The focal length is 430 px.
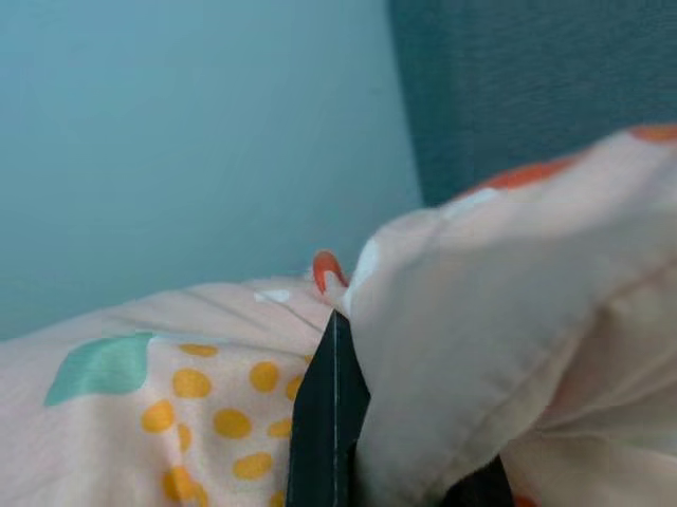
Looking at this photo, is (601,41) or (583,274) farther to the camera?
(601,41)

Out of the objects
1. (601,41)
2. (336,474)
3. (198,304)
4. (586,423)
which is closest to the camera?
(336,474)

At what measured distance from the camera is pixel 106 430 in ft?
0.292

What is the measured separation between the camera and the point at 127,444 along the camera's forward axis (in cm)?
8.8

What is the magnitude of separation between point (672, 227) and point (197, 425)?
0.094m

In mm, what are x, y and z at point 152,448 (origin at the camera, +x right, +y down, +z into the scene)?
(-39, 42, 89)

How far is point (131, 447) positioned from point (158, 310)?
0.059 m

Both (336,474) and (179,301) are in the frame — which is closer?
(336,474)

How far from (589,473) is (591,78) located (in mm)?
230

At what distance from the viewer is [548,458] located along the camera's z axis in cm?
8.7

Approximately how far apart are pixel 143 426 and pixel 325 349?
0.145 feet

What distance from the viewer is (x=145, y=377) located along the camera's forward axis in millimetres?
97

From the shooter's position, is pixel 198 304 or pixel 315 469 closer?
pixel 315 469

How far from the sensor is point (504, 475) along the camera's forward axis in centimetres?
6.3

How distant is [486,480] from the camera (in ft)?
0.203

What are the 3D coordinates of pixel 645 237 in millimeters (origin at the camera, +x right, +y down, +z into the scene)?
(51, -2, 71)

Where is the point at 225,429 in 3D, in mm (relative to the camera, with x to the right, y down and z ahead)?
(-23, 37, 88)

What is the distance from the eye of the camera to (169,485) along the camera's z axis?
8.6cm

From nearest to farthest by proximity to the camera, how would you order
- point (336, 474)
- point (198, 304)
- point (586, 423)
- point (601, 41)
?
point (336, 474), point (586, 423), point (198, 304), point (601, 41)

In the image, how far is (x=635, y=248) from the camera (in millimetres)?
71

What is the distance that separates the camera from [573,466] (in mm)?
87

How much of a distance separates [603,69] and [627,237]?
8.59 inches
